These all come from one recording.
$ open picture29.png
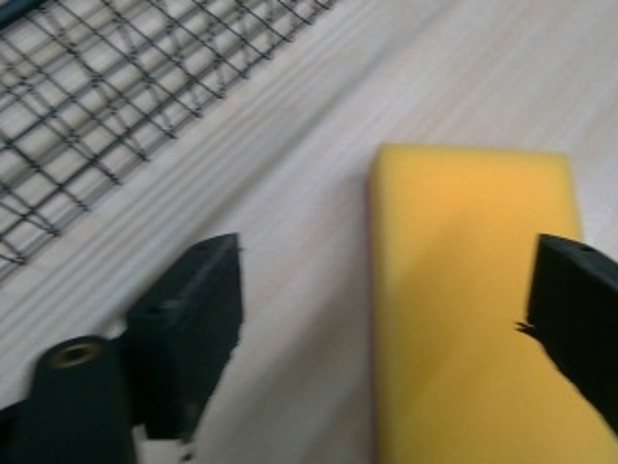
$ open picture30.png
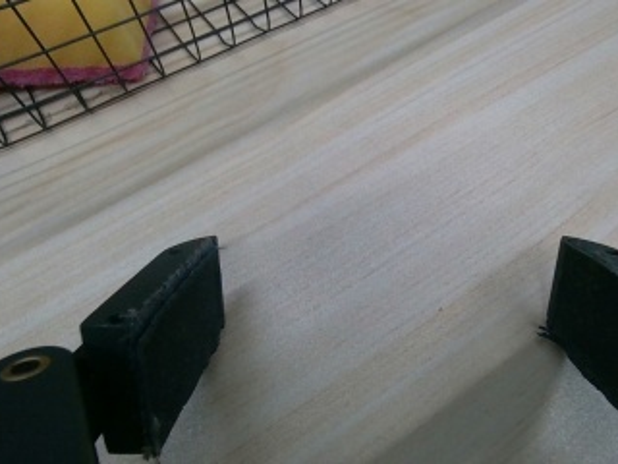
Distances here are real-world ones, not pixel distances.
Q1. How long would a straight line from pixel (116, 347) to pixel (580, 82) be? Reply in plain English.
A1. The distance of pixel (116, 347) from pixel (580, 82) is about 15.6 cm.

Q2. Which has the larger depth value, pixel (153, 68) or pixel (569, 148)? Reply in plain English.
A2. In this photo, of pixel (153, 68) and pixel (569, 148), the more distant one is pixel (153, 68).

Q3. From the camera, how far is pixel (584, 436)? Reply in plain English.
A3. In this image, the depth of pixel (584, 436) is roughly 8.8 cm.

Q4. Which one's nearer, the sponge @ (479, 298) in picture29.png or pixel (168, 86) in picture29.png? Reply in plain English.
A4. Measured from the camera, the closer of the sponge @ (479, 298) in picture29.png and pixel (168, 86) in picture29.png is the sponge @ (479, 298) in picture29.png.

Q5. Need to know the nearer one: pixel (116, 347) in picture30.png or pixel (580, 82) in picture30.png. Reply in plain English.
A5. Of pixel (116, 347) in picture30.png and pixel (580, 82) in picture30.png, the shallower in depth is pixel (116, 347) in picture30.png.

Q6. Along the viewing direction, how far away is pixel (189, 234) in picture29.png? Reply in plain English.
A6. The depth of pixel (189, 234) in picture29.png is 15.9 cm.

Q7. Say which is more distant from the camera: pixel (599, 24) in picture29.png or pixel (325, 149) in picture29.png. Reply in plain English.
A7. Of pixel (599, 24) in picture29.png and pixel (325, 149) in picture29.png, the more distant from the viewpoint is pixel (599, 24) in picture29.png.

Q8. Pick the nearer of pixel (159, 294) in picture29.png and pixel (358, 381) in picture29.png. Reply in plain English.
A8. Of pixel (159, 294) in picture29.png and pixel (358, 381) in picture29.png, the camera is closer to pixel (159, 294) in picture29.png.

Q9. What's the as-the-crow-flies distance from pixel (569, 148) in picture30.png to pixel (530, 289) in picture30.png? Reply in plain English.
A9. The segment joining pixel (569, 148) in picture30.png and pixel (530, 289) in picture30.png has a length of 5.1 cm.

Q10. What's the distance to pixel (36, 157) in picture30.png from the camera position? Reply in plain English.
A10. From where the picture was taken, pixel (36, 157) in picture30.png is about 13.7 cm away.

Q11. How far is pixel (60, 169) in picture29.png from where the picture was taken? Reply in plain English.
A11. The depth at pixel (60, 169) in picture29.png is 16.3 cm.

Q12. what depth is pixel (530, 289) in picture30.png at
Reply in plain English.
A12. Pixel (530, 289) in picture30.png is at a depth of 10.4 cm.

